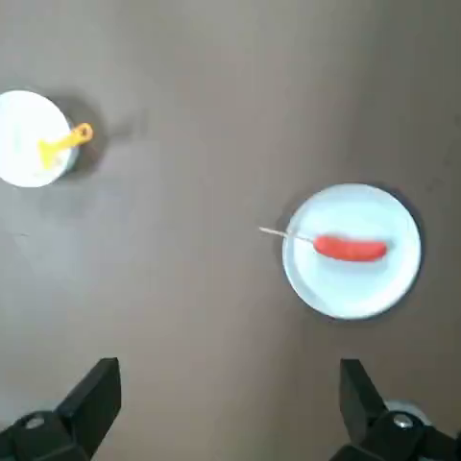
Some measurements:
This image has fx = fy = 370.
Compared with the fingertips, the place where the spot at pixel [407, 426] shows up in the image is lower.
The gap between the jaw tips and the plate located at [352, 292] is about 0.40 metres.
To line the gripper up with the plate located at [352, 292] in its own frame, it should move 0.15 metres right and 0.07 metres down.
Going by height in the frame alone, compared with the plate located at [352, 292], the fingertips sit lower.
